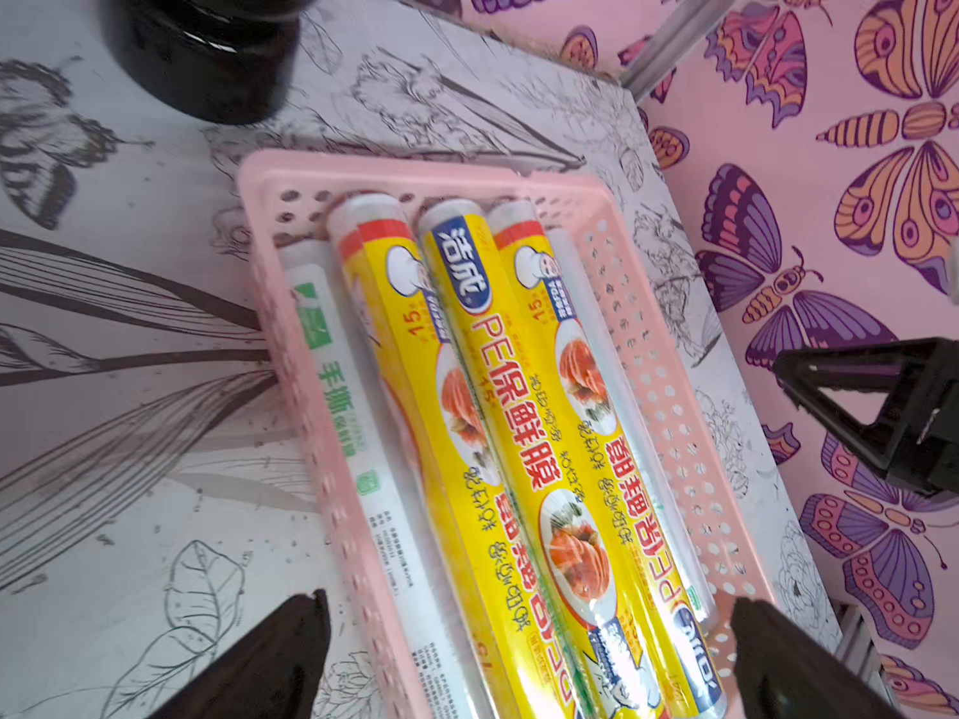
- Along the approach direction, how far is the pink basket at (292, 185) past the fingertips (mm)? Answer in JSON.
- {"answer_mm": 143}
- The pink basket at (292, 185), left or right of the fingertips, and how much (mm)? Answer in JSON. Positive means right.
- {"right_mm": -105}
